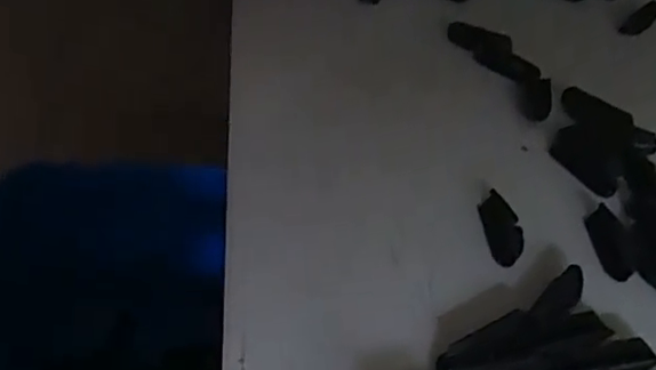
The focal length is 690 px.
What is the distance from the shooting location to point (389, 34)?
78.9 cm

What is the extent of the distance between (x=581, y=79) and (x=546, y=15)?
0.170 meters

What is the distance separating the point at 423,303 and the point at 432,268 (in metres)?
0.038

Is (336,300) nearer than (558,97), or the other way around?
(336,300)

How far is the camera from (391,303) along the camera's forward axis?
47.9 cm

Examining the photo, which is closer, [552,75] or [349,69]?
[552,75]

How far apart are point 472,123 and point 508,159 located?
81mm

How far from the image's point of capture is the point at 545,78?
68.3cm

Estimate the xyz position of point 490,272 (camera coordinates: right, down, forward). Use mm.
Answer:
(120, 64, 506)

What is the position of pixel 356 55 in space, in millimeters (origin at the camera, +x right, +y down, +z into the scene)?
(33, -152, 809)

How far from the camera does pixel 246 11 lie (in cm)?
97.0

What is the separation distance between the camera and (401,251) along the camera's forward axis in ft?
1.705

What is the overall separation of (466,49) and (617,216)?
280mm

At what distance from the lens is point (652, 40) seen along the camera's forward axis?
765mm

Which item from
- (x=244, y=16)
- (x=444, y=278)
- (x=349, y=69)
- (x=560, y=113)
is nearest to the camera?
(x=444, y=278)

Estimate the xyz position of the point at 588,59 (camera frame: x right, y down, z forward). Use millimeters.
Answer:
(277, -133, 734)

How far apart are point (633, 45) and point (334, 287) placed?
50.3 centimetres

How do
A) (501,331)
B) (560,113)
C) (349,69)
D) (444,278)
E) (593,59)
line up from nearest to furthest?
(501,331), (444,278), (560,113), (593,59), (349,69)

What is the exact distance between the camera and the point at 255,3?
958 mm

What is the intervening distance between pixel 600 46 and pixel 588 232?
1.047 feet

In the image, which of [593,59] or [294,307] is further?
[593,59]

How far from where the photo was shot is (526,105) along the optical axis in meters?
0.651

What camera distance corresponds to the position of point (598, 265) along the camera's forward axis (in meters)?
0.511
